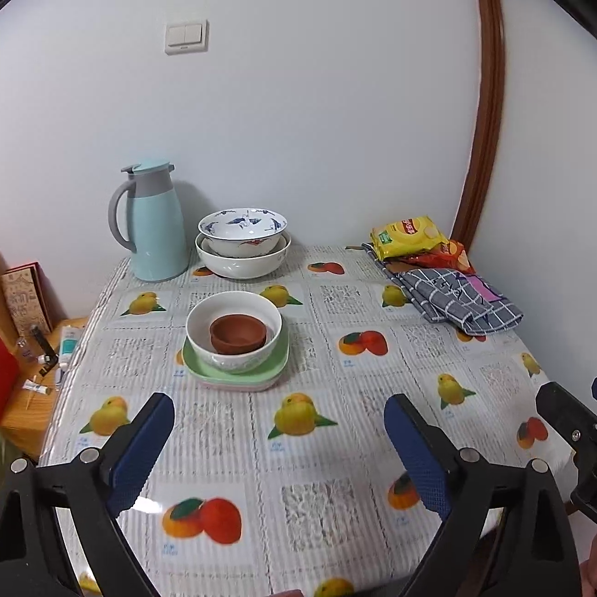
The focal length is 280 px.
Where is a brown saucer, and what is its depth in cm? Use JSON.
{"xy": [233, 334], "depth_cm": 36.1}
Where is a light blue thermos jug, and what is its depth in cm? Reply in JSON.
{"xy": [157, 243], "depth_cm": 49.6}
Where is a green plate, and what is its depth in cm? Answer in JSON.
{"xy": [274, 363], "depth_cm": 35.6}
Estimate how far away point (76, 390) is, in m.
0.324
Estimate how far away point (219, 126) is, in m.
0.490
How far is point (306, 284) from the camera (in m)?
0.542
